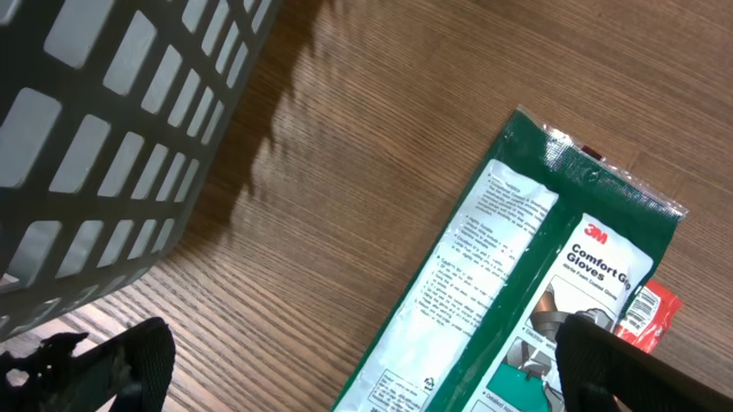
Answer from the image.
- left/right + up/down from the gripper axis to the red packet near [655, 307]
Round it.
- 20 cm right, then 10 cm down.
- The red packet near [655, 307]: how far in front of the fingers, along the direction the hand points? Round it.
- Approx. 13 cm.
